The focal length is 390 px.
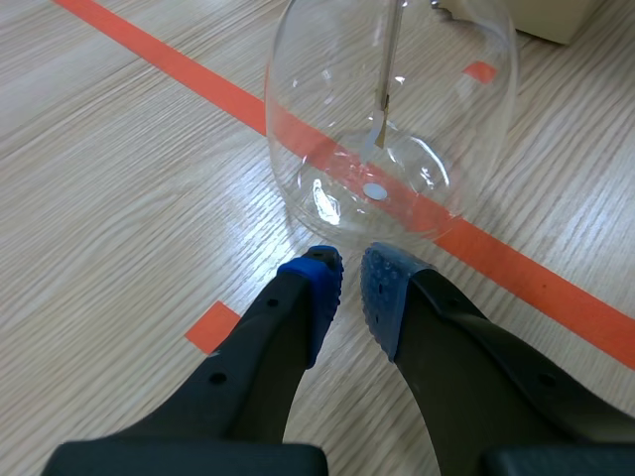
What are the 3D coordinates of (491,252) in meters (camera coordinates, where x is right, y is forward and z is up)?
(0.076, 0.172, -0.003)

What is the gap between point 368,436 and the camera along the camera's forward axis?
0.136 metres

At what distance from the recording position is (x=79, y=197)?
0.648 feet

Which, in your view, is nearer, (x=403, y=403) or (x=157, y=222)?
(x=403, y=403)

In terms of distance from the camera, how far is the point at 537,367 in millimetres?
79

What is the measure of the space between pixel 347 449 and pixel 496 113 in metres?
0.189

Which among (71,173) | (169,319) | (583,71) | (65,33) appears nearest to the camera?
(169,319)

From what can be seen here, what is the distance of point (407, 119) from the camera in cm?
21.6

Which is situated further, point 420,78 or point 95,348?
point 420,78

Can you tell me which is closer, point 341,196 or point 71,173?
point 341,196

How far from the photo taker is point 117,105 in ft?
0.767

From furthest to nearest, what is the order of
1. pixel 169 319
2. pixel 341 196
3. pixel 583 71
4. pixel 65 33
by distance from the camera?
1. pixel 65 33
2. pixel 583 71
3. pixel 341 196
4. pixel 169 319

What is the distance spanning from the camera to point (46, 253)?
7.12 inches

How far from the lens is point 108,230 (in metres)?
0.186

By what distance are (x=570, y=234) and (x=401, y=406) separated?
110 mm

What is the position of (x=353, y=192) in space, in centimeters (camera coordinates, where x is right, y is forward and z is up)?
(1.6, 18.6, 2.5)

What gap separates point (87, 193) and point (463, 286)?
188mm

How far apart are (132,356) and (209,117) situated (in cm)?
13.8

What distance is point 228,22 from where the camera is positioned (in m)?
0.276

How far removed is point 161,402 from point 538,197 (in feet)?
0.616

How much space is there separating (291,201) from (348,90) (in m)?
0.088

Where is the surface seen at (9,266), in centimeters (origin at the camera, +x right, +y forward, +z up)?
(-14.4, 17.8, -0.9)

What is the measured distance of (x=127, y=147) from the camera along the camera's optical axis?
0.706ft
